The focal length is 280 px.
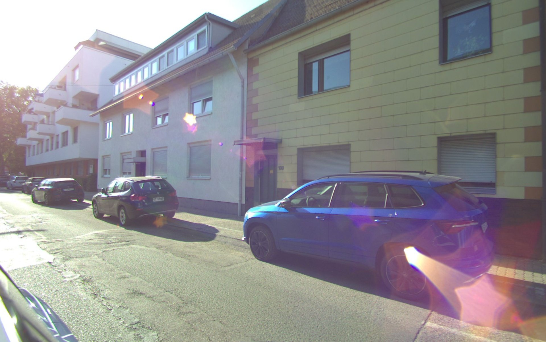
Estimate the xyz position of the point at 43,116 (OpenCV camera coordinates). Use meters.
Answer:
(-27.92, -6.45, 35.16)

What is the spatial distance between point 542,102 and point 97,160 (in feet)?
100.0

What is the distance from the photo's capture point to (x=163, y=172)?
15.1 meters

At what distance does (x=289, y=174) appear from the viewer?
29.6ft

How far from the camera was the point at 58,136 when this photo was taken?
32393mm

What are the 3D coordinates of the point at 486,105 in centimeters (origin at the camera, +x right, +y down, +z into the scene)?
(436, -125, 567)

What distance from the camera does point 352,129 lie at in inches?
300

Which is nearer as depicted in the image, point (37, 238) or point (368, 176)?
point (368, 176)

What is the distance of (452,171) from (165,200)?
8.21 m

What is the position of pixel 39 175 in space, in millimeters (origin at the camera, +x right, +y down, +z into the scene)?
(-38123, 970, 47270)

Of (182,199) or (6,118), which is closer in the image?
(182,199)

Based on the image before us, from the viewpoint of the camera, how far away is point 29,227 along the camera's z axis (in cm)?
1040

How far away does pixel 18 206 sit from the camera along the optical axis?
19040mm

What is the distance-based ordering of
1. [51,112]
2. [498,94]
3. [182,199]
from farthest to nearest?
[51,112], [182,199], [498,94]

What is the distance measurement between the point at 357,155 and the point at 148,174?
12.6 metres

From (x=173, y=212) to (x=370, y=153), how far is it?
6.59m

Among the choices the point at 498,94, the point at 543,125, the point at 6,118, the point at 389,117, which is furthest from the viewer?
the point at 6,118

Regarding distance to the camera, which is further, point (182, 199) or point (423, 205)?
point (182, 199)

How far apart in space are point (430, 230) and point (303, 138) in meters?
5.54

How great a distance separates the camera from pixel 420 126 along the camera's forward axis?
6.47 metres

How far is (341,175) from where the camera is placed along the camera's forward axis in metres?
8.11

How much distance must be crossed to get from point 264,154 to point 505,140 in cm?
644

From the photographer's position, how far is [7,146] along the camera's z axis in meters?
60.0
